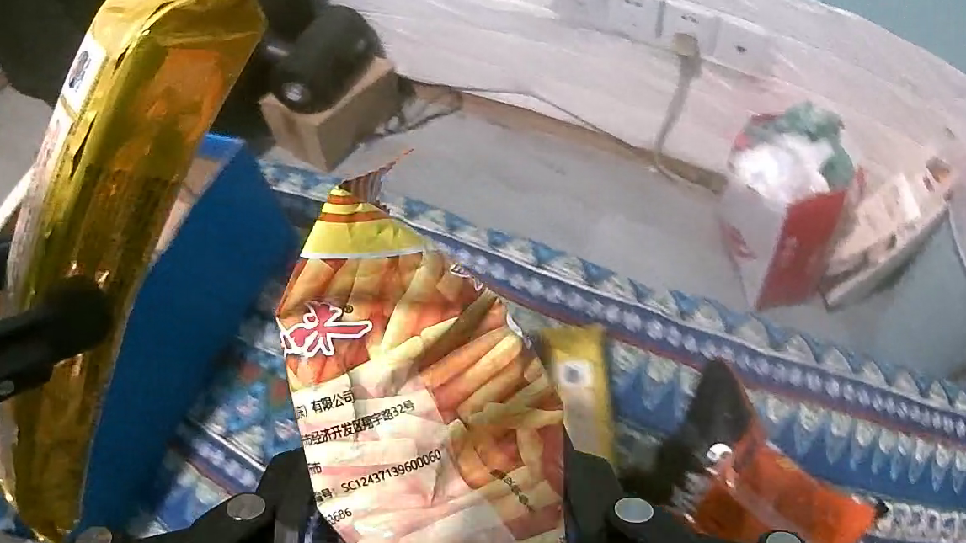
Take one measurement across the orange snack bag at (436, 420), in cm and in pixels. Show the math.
True size ~ 4.5 cm
Edges: (306, 453), (555, 391)
Size in the image = sqrt((555 - 306)**2 + (453 - 391)**2) = 257 px
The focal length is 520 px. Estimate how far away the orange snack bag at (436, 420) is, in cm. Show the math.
Depth = focal length * true size / size in the image = 520 * 4.5 / 257 = 9.1 cm
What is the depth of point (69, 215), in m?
0.104
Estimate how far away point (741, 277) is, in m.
0.685
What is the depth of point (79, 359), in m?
0.127
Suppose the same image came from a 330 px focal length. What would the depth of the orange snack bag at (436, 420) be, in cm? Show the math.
Depth = focal length * true size / size in the image = 330 * 4.5 / 257 = 5.8 cm
